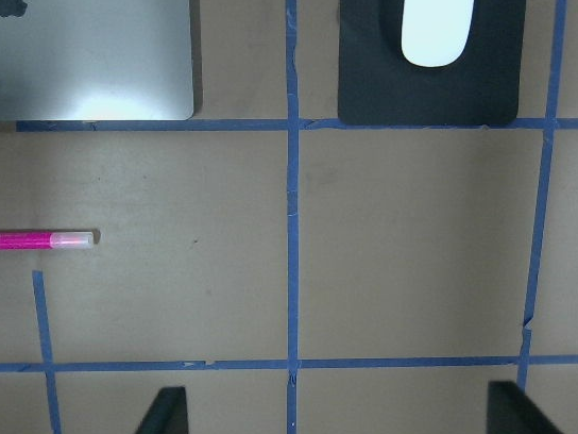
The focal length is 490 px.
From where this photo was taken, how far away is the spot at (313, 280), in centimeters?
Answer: About 48.3 centimeters.
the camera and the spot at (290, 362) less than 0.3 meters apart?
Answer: No.
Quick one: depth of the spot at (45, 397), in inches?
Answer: About 20.1 inches.
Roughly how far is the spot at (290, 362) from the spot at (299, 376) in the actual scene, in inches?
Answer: About 0.7 inches.
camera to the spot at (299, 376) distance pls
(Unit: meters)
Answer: About 0.506 meters.
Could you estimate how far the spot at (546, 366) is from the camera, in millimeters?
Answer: About 506 millimeters.
